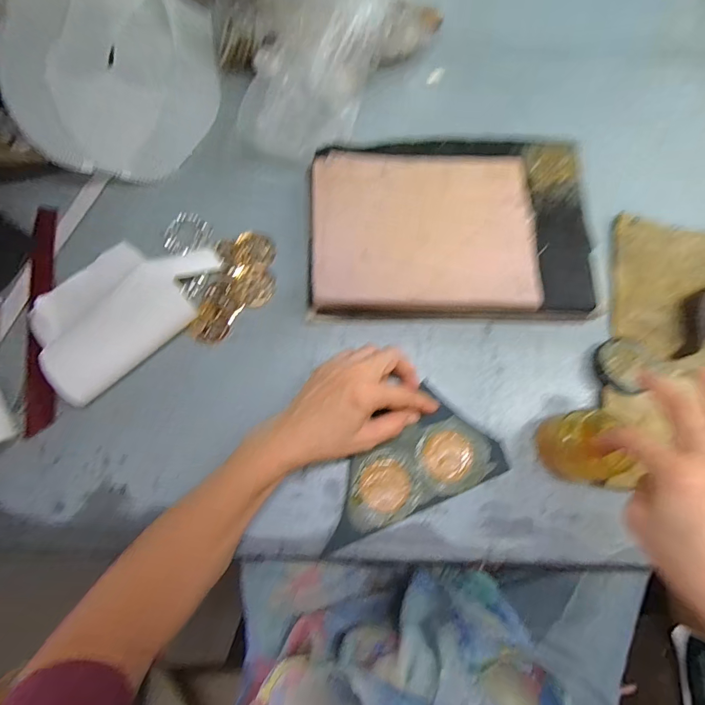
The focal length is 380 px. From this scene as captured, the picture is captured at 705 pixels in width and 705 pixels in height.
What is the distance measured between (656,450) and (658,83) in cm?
55.4

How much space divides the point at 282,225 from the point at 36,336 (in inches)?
11.44

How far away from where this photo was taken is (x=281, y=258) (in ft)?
1.391

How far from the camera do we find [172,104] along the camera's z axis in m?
0.482

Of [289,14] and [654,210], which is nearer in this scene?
[289,14]

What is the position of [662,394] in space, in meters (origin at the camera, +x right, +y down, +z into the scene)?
(0.236, 0.032, 0.286)

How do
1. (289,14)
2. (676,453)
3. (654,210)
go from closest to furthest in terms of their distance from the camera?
(676,453), (289,14), (654,210)

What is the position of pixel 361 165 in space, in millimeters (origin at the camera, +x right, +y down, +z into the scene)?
(10, -202, 406)

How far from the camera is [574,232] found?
1.277 feet

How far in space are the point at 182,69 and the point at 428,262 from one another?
41.5 cm

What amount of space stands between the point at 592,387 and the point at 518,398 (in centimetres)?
7.7

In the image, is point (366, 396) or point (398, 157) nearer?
point (366, 396)

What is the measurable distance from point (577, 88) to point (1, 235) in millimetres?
783

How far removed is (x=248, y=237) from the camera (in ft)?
1.398

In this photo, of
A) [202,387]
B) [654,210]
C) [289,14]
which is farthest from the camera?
[654,210]

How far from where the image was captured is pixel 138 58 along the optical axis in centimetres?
46.1

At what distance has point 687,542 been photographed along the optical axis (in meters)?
0.228

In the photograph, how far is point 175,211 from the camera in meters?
0.436

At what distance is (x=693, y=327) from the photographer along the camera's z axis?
0.388 m

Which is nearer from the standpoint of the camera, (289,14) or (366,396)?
(366,396)

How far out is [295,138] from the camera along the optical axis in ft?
1.392

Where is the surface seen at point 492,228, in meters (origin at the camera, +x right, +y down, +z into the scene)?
(0.145, -0.129, 0.392)

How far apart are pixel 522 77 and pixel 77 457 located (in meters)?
0.750
